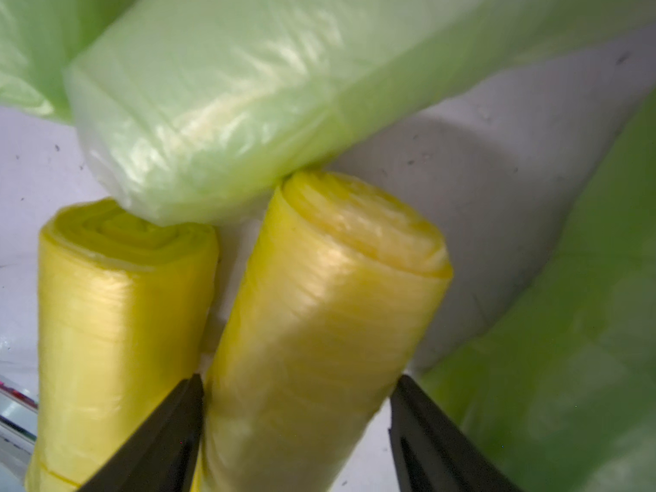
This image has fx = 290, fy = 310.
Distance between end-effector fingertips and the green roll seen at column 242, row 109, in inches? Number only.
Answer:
3.3
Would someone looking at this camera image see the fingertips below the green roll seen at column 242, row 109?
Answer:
yes
